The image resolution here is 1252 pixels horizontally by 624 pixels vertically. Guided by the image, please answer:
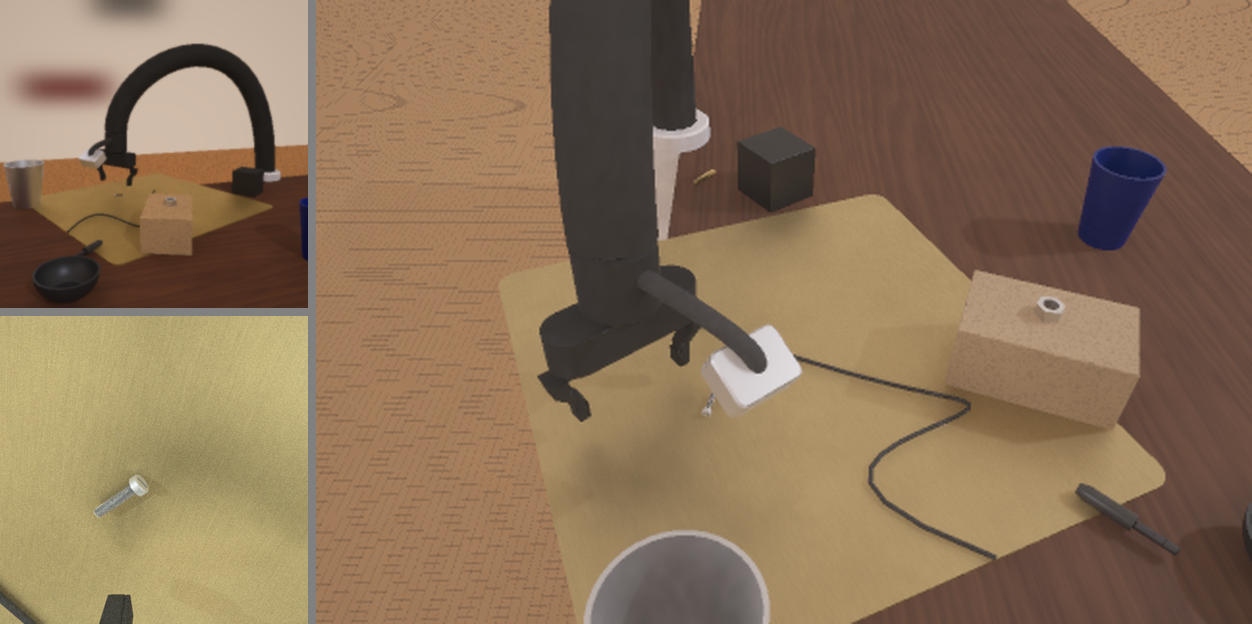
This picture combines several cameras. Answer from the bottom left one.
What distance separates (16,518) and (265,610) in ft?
0.42

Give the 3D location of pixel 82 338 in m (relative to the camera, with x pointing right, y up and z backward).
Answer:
(-0.021, 0.038, -0.087)

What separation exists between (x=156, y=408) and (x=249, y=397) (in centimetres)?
3.0

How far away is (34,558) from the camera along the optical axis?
0.437ft

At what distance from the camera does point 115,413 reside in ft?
0.32

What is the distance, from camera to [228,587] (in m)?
0.14

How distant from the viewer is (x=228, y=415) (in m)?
0.10

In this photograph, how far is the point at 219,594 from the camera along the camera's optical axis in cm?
14.4

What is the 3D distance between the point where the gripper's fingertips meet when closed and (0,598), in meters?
0.11

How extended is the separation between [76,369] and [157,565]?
89mm

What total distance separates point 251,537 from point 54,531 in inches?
3.25

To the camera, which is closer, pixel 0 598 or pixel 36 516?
pixel 36 516

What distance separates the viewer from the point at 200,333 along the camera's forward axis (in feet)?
0.28

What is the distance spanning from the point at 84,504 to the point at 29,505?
0.84 inches

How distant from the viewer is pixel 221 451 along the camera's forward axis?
104mm

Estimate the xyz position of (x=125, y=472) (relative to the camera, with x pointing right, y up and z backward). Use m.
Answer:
(-0.010, -0.001, -0.110)

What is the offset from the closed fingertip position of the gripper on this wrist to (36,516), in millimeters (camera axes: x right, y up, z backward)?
(-78, 34, -6)

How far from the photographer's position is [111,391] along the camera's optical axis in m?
0.10

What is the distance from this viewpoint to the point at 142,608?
0.493ft

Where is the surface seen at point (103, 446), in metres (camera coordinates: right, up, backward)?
(-0.018, 0.008, -0.105)

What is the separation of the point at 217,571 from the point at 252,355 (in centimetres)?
9.5
